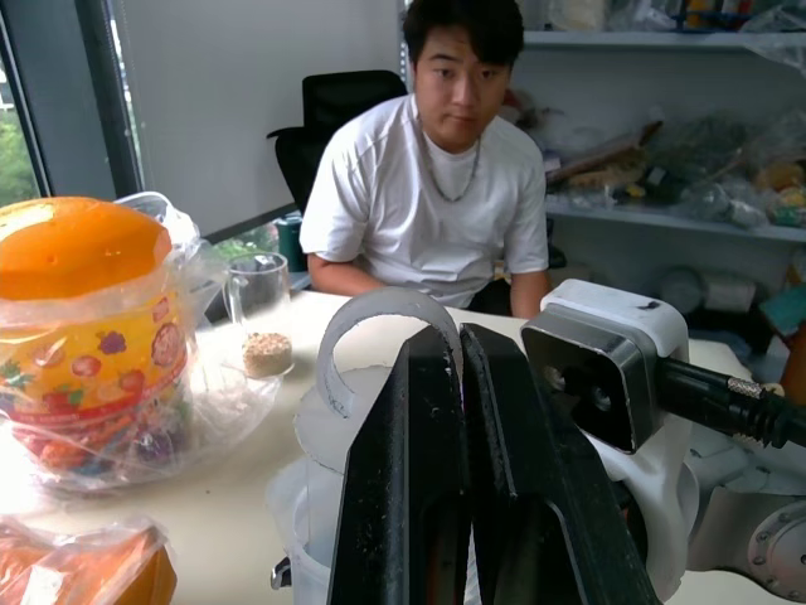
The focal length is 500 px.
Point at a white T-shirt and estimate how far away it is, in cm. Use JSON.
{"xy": [379, 214], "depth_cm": 93.5}
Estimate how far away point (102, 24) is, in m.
0.799
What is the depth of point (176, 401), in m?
0.402
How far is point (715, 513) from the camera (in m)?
0.188
